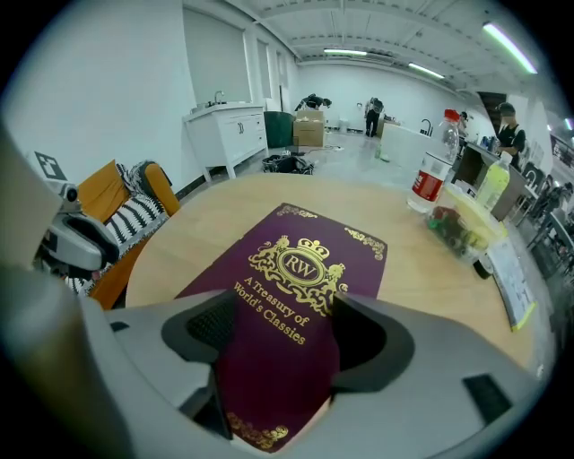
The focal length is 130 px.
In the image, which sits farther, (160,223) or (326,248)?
(160,223)

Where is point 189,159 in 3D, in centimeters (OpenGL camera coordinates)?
(-108.6, 76.0, -123.4)

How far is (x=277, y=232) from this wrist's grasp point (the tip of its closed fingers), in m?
0.053

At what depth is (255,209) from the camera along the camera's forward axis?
0.270m

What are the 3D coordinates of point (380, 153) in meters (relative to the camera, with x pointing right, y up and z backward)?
(1.540, 1.178, -1.755)

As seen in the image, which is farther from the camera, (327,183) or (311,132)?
(311,132)

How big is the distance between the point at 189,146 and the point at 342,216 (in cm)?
174.9

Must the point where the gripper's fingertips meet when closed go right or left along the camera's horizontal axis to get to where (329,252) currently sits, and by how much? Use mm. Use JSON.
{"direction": "right", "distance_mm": 46}

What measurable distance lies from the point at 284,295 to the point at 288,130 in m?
2.670

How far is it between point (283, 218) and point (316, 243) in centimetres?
4.5

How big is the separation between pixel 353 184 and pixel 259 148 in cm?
181.1

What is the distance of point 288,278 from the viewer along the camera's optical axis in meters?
0.104

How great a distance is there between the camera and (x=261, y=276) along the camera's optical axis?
107 millimetres

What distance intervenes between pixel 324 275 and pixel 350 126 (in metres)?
5.878

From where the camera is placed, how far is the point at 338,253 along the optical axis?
0.112m

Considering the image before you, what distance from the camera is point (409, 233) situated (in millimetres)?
191

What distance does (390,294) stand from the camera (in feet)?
0.427

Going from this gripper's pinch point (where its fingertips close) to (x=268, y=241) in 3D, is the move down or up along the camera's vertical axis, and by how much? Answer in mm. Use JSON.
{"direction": "up", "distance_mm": 38}

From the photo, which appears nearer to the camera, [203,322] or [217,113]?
[203,322]

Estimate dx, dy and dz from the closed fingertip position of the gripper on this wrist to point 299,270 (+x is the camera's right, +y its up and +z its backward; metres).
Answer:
(0.018, 0.016, -0.001)

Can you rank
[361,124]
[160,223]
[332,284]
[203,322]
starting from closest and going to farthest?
[203,322] < [332,284] < [160,223] < [361,124]

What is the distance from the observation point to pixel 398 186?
1182 mm

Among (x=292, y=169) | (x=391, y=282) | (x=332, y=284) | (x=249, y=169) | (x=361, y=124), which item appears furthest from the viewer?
(x=361, y=124)

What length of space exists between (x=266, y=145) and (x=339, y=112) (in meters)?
4.044

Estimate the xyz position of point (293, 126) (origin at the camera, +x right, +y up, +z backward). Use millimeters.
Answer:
(145, 1815, -2117)

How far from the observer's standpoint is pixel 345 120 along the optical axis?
3726 millimetres

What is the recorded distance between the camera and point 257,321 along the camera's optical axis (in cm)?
8.6
